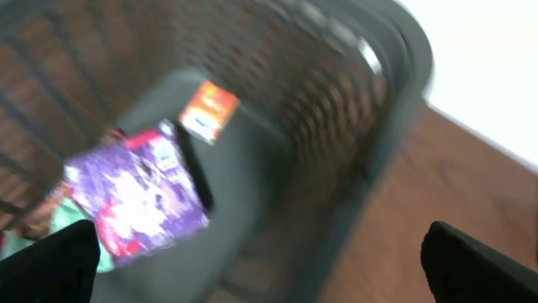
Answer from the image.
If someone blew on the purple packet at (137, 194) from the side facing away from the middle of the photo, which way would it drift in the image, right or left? right
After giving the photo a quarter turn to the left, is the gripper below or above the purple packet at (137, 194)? above
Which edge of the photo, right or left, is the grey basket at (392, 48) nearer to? right
